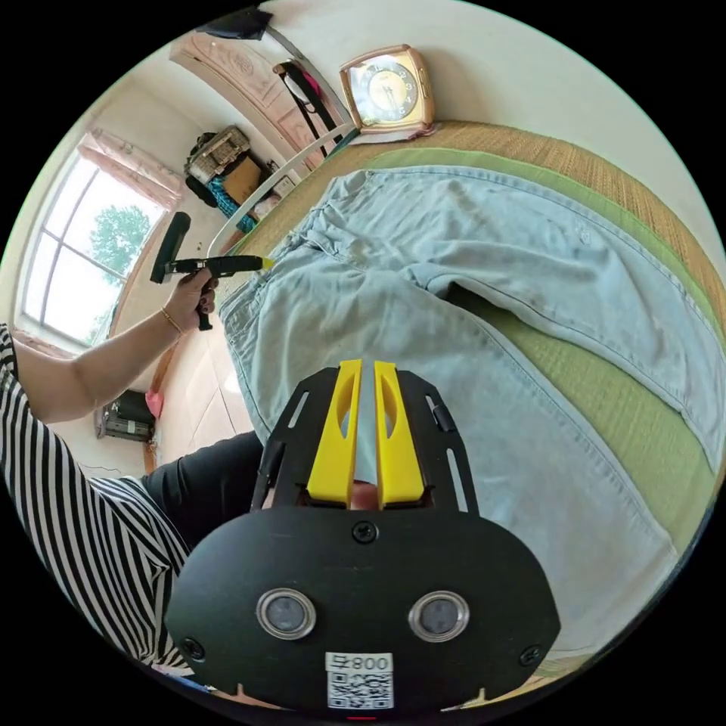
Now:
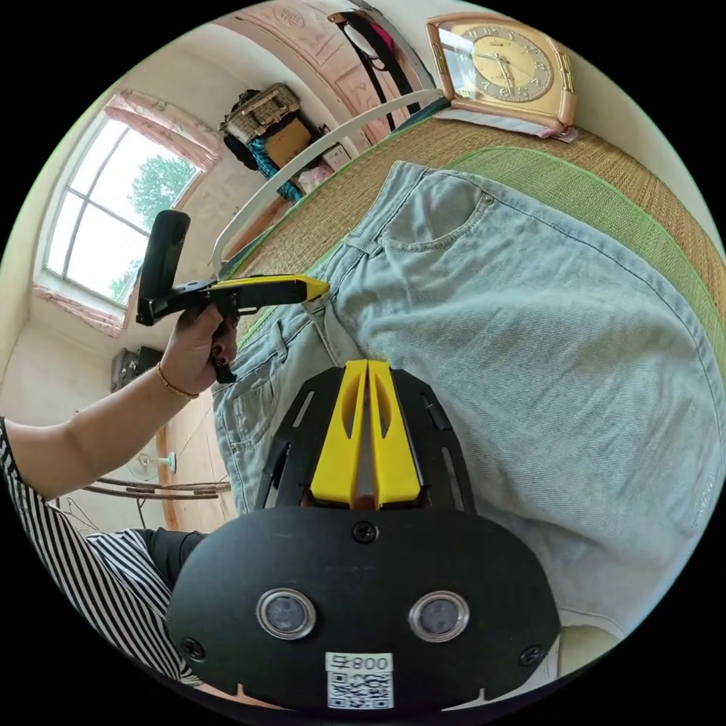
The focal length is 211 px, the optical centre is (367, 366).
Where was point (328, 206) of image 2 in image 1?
[290, 210]
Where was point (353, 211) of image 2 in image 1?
[305, 208]
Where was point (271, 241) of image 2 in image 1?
[254, 237]
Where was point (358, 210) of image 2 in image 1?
[308, 207]
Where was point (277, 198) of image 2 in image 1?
[236, 231]
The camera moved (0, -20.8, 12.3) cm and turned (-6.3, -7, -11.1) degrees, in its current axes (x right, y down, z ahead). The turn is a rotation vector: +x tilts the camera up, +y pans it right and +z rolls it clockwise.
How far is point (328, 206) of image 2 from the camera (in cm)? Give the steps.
Match in image 1: (290, 210)
Lens distortion: too large to triangulate
Depth: about 25.6 cm
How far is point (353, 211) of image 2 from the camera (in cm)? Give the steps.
Match in image 1: (305, 208)
Lens distortion: too large to triangulate
Depth: about 22.4 cm
